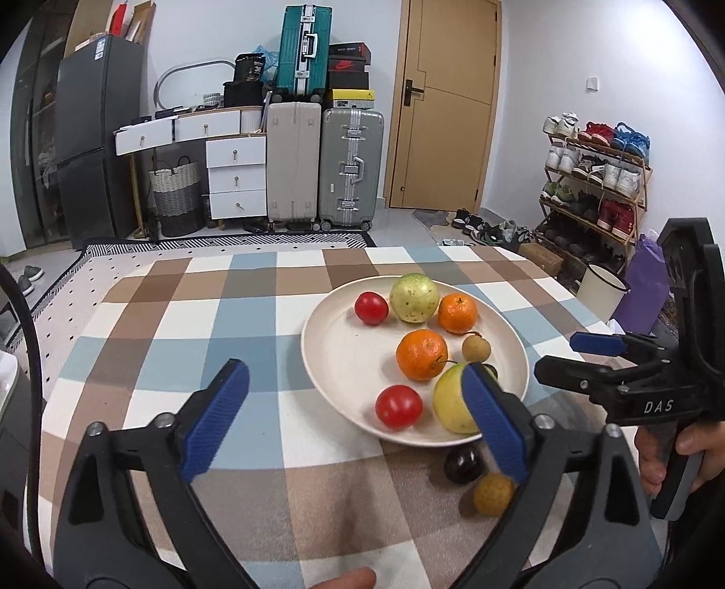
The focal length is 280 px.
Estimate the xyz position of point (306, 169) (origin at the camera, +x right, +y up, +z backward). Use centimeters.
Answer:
(-26.5, 63.6, -143.9)

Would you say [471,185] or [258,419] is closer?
[258,419]

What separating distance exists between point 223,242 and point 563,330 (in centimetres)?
154.2

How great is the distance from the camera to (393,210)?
83.21 inches

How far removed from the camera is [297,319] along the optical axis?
0.891 feet

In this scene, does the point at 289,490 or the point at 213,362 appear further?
the point at 213,362

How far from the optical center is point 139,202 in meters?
1.344

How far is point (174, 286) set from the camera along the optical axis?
0.295 meters

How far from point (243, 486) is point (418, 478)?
0.365ft

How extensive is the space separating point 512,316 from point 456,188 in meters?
2.165

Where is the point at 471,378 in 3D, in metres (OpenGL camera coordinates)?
(0.044, -0.036, -0.096)

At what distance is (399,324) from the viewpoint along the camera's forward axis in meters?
0.271

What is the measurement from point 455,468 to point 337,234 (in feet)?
4.995

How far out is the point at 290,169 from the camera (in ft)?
4.654

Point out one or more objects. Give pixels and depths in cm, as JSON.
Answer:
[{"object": "dark plum", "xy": [462, 465], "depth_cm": 13.2}]

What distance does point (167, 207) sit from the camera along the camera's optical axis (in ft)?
4.358

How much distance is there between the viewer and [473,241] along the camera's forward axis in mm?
1690

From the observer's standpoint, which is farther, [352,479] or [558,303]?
[558,303]
